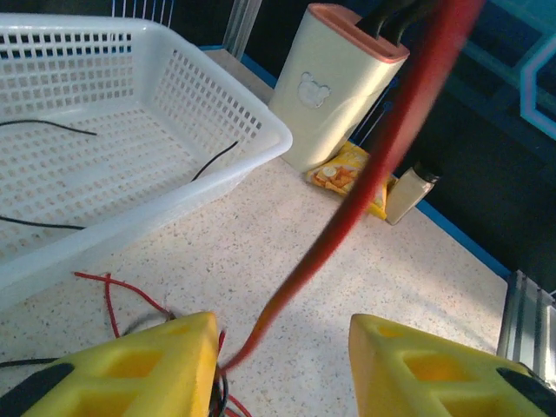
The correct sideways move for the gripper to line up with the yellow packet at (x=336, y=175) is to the right.
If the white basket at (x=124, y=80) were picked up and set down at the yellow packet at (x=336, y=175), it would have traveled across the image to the right.
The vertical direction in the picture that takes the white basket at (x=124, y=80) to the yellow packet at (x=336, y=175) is down.
